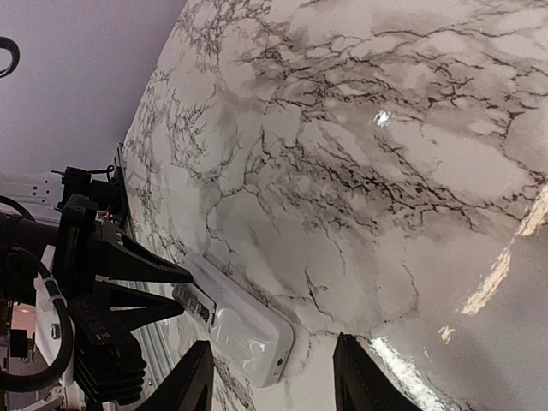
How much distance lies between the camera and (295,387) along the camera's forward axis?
153 mm

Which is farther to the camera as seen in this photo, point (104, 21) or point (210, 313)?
point (104, 21)

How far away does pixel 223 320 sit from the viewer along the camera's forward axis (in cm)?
18.2

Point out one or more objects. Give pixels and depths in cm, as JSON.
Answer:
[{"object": "remote", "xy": [273, 342], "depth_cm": 15.3}]

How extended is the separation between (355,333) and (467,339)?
0.06m

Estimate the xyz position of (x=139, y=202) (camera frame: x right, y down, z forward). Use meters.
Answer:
(-0.208, -0.001, 0.450)

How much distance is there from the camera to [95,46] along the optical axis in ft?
1.79

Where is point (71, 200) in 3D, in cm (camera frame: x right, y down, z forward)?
(-12.4, -0.2, 15.9)

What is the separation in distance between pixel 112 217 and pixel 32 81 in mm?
406

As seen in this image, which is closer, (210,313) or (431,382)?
(431,382)

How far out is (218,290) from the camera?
198 millimetres

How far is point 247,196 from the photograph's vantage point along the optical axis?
0.22 m

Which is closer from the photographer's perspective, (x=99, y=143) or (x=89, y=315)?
(x=89, y=315)

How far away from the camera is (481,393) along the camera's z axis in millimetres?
80

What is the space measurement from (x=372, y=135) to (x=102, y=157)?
30.37 inches

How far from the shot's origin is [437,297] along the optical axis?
107mm

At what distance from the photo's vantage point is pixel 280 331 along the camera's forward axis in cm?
15.8

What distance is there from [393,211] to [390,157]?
27 millimetres
